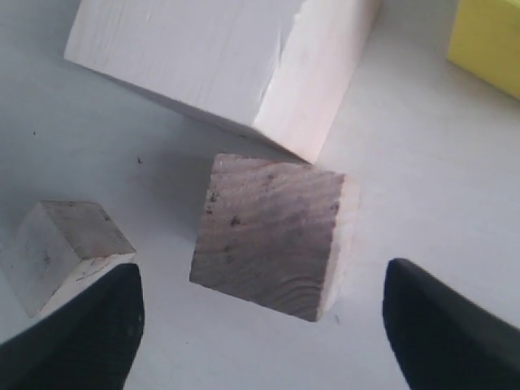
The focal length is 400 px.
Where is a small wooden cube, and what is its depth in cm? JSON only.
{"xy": [277, 231], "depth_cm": 13.5}
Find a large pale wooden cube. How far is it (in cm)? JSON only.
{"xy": [262, 68], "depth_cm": 11.2}
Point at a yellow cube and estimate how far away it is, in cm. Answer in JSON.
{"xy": [484, 46], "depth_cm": 13.7}
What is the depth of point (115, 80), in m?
0.14
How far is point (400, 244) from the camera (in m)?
0.17
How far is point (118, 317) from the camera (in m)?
0.10
